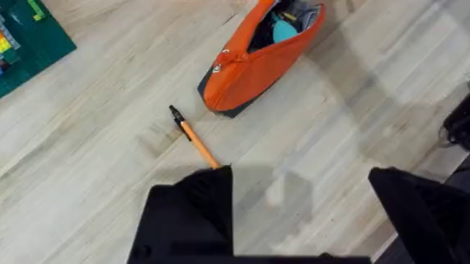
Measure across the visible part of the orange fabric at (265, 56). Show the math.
Physical size: about 9.4 cm
Opposite edges: (235, 32), (284, 71)
Size in the image = sqrt((284 - 235)^2 + (71 - 32)^2) = 63 px
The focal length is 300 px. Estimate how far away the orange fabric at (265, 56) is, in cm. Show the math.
Distance = focal length * physical size / size in the image = 300 * 9.4 / 63 = 44.8 cm
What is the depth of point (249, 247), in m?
0.463
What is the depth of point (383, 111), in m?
0.508
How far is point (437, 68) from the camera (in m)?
0.527
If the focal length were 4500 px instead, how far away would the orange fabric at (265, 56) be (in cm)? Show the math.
Distance = focal length * physical size / size in the image = 4500 * 9.4 / 63 = 671.4 cm
